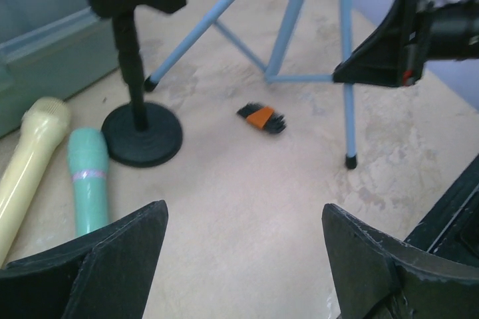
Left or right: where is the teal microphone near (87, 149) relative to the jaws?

The answer is left.

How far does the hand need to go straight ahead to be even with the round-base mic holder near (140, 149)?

Around 18.7 cm to go.

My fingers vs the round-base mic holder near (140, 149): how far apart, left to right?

15.1 cm to the left to line up with the round-base mic holder near (140, 149).

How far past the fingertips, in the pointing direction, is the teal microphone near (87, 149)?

The teal microphone near (87, 149): 15.5 cm.

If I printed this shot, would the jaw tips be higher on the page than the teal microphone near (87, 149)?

No.

